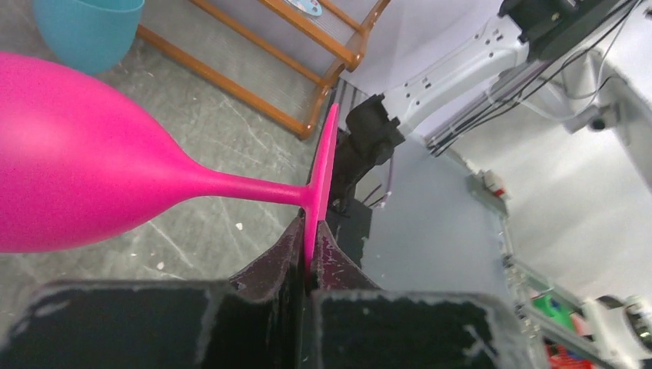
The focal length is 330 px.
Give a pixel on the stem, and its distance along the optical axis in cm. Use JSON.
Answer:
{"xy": [247, 188], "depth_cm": 13.1}

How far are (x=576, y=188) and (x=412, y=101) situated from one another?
0.99 metres

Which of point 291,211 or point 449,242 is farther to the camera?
point 449,242

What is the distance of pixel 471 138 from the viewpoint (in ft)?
3.33

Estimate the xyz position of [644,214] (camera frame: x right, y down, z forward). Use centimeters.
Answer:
(110.7, 9.5, 113.8)

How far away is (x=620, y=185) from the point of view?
3.511ft

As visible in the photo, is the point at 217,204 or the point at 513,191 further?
the point at 513,191

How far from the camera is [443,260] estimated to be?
629 mm

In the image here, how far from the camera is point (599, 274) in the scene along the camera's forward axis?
1.45 metres

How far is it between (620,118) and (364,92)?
525mm

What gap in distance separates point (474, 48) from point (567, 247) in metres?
1.29

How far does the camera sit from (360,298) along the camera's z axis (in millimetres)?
33

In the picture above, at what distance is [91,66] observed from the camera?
0.33 metres

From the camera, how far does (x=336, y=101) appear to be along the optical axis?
2.363 ft

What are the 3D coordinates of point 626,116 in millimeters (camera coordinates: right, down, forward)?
(576, -134, 628)

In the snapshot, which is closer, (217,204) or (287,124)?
(217,204)

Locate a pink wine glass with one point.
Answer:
[70,154]

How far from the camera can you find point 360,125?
19.55 inches

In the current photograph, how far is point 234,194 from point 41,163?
61 mm
